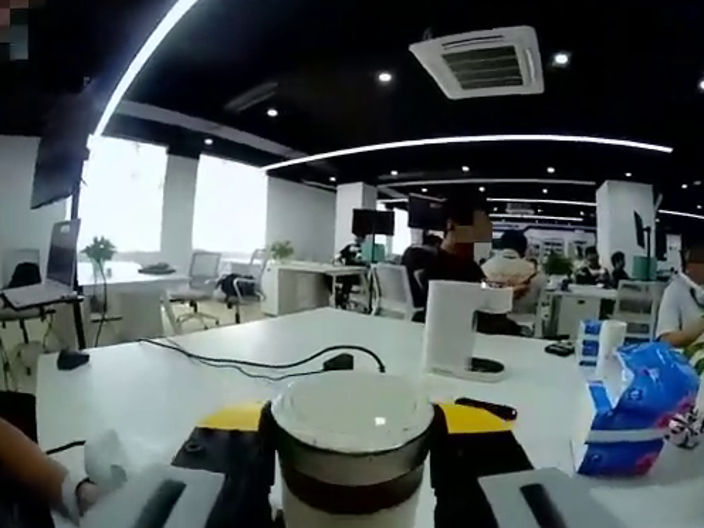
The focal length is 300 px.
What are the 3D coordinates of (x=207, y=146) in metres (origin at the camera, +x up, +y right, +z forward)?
(2.236, -2.718, 4.903)

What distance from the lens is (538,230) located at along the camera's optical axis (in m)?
5.296

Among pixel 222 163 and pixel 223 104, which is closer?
pixel 223 104

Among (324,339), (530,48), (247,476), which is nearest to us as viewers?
(247,476)

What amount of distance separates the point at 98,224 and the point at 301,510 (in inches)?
195.34

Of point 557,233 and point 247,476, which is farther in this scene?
point 557,233

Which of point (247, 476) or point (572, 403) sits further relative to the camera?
point (572, 403)

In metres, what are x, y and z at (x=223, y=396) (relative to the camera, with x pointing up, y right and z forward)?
(-0.247, -0.240, 0.483)

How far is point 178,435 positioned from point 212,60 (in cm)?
352.8

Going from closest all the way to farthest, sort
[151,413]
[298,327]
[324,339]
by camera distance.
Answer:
[151,413] < [324,339] < [298,327]

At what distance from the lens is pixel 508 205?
5.472 metres

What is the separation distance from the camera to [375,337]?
94.9 cm

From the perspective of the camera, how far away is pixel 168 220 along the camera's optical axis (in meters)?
4.381

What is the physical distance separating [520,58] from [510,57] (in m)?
0.086

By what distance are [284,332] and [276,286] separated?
128.47 inches

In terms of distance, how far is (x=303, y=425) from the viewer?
0.085 meters

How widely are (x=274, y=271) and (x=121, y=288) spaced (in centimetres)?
243.7

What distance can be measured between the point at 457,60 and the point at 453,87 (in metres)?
0.476

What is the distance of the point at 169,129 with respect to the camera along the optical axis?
13.208ft

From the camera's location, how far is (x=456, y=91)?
2509 millimetres

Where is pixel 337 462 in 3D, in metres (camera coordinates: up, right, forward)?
(-0.059, -0.004, 0.075)

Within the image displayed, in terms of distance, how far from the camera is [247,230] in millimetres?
5802

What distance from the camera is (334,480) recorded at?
2.97 inches
